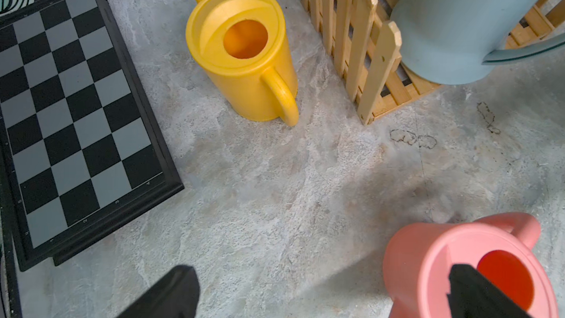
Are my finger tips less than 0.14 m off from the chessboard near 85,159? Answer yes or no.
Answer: No
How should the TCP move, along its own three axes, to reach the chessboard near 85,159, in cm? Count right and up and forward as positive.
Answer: (-26.7, -7.5, 18.9)
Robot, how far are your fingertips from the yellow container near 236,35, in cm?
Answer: 22.9
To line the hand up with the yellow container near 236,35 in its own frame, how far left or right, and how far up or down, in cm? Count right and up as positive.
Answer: (-8.4, 4.8)
